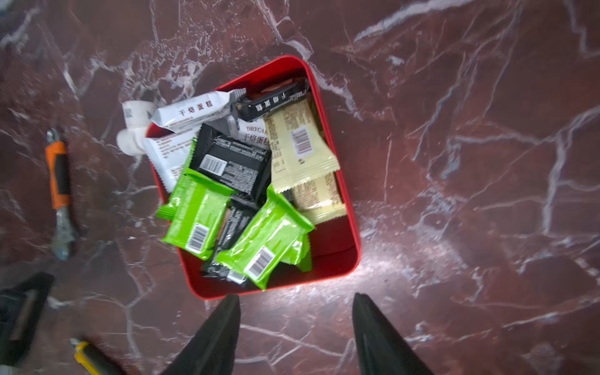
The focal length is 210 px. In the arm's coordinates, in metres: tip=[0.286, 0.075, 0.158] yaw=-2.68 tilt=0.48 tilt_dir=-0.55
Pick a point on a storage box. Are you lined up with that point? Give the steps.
Storage box: pixel (336, 250)
Spot straight below the gripper: (330, 224)
Error right in the picture ≈ 0.006 m
Error up in the picture ≈ -0.028 m
Picture right, in the arm's axes = (cos(yaw), sin(yaw)) = (cos(-2.68), sin(-2.68)) = (-0.895, -0.445)
Picture up, in the arm's axes = (-sin(yaw), cos(yaw)) = (0.445, -0.895)
Move = error right · picture right + error up · picture up = 0.006 · (-0.895, -0.445) + (-0.028) · (0.445, -0.895) = (-0.018, 0.022) m
Goal = tip + move = (0.286, 0.075) + (-0.018, 0.022) = (0.268, 0.097) m
Length of the move = √((-0.018)² + 0.022²) = 0.028 m
Lined up (within 0.02 m)? 0.028 ≥ 0.02, so no
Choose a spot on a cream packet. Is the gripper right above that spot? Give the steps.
Cream packet: pixel (305, 159)
Spot straight below the gripper: (330, 224)
Error right in the picture ≈ -0.014 m
Error up in the picture ≈ 0.065 m
Picture right, in the arm's axes = (cos(yaw), sin(yaw)) = (cos(-2.68), sin(-2.68)) = (-0.895, -0.445)
Picture up, in the arm's axes = (-sin(yaw), cos(yaw)) = (0.445, -0.895)
Move = error right · picture right + error up · picture up = -0.014 · (-0.895, -0.445) + 0.065 · (0.445, -0.895) = (0.041, -0.052) m
Goal = tip + move = (0.286, 0.075) + (0.041, -0.052) = (0.327, 0.023) m
Length of the move = √(0.041² + (-0.052)²) = 0.066 m
Lined up (within 0.02 m)? 0.066 ≥ 0.02, so no
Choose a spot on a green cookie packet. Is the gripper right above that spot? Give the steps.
Green cookie packet: pixel (278, 225)
Spot straight below the gripper: (330, 224)
Error right in the picture ≈ -0.040 m
Error up in the picture ≈ 0.011 m
Picture right, in the arm's axes = (cos(yaw), sin(yaw)) = (cos(-2.68), sin(-2.68)) = (-0.895, -0.445)
Picture up, in the arm's axes = (-sin(yaw), cos(yaw)) = (0.445, -0.895)
Move = error right · picture right + error up · picture up = -0.040 · (-0.895, -0.445) + 0.011 · (0.445, -0.895) = (0.041, 0.008) m
Goal = tip + move = (0.286, 0.075) + (0.041, 0.008) = (0.327, 0.083) m
Length of the move = √(0.041² + 0.008²) = 0.042 m
Lined up (within 0.02 m)? 0.042 ≥ 0.02, so no
